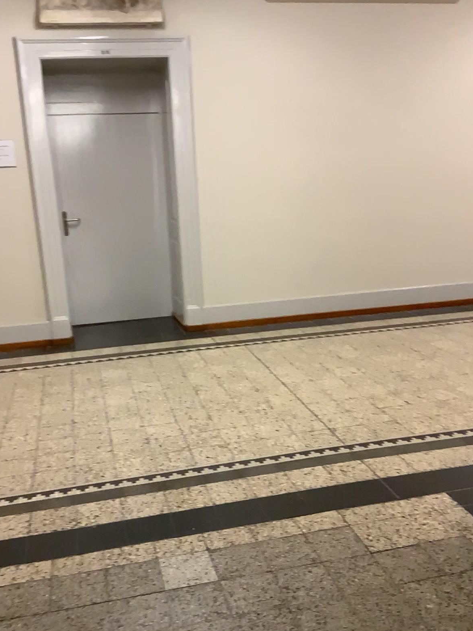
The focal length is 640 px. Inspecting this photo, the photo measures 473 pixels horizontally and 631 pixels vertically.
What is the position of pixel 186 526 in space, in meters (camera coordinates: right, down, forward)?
(-0.22, 0.90, 2.72)

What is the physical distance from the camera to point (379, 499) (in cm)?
289

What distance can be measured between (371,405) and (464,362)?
3.70 ft

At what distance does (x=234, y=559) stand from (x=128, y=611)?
47 centimetres

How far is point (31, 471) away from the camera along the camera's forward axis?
3279mm

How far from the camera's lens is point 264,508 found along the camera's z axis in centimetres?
286

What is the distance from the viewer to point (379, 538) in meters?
2.59

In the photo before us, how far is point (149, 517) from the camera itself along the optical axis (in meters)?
2.81

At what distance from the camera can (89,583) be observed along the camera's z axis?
2359mm

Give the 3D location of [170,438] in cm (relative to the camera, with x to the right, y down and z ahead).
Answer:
(-37, 70, 362)

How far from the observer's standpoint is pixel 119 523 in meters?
2.77

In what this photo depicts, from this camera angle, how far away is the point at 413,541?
8.41ft

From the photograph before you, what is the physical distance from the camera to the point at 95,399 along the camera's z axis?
14.1 feet

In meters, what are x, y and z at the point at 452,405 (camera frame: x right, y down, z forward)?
(1.31, 0.55, 3.94)

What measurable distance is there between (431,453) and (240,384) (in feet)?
5.00
